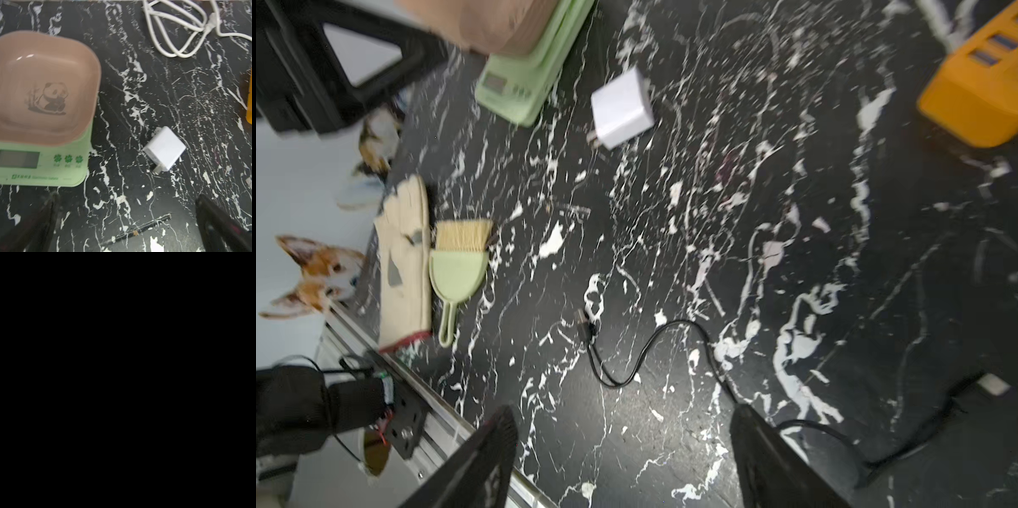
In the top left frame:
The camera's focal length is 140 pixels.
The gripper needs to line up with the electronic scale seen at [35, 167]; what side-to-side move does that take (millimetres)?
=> That's 126 mm left.
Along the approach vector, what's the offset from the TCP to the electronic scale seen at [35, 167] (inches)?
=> The electronic scale seen at [35, 167] is 3.3 in ahead.
